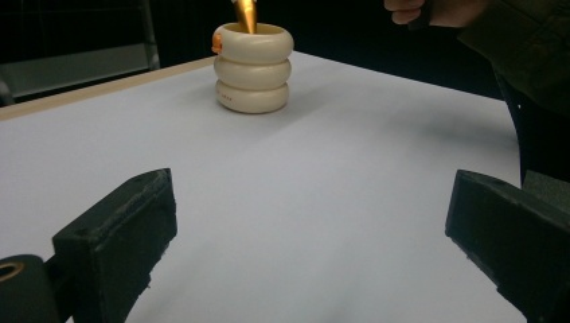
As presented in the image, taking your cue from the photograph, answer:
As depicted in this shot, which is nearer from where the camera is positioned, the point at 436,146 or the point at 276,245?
the point at 276,245

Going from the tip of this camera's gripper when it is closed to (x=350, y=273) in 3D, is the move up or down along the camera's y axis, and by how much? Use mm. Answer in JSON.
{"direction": "down", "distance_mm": 70}

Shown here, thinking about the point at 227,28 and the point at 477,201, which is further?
the point at 227,28

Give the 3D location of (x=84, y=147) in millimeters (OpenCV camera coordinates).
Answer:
(-206, -15, 297)

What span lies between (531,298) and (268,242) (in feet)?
0.550

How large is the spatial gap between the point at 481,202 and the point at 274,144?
26.3 cm

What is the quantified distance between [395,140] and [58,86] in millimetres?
1738

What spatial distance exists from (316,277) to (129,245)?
0.155m

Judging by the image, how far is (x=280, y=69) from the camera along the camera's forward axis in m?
0.369

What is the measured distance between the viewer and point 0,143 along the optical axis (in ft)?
0.953

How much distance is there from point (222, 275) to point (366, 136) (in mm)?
249

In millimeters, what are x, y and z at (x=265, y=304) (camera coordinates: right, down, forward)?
(-12, 87, 178)

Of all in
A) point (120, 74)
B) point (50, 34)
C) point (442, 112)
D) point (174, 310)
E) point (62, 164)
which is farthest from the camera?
point (120, 74)

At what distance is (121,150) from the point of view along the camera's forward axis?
0.980 feet

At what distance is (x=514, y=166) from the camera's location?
339 mm

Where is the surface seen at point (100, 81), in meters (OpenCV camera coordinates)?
(-1.047, -0.455, 1.641)

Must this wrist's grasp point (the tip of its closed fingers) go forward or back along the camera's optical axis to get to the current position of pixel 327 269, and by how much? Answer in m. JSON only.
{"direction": "forward", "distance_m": 0.089}

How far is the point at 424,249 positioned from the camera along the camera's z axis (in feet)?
0.737

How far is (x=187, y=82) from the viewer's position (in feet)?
1.517

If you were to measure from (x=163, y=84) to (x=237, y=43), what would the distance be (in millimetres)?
176

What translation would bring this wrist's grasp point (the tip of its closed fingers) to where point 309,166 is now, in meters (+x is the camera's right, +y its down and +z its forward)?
(0.016, -0.003, 0.190)

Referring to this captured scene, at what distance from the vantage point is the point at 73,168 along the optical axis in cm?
26.7

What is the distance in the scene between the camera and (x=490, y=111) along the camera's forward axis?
1.544 feet

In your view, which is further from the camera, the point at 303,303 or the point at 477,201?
the point at 303,303

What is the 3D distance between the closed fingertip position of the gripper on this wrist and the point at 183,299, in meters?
0.121

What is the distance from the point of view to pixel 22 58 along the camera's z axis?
1310mm

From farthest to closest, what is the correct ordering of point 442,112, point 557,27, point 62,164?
point 442,112 → point 557,27 → point 62,164
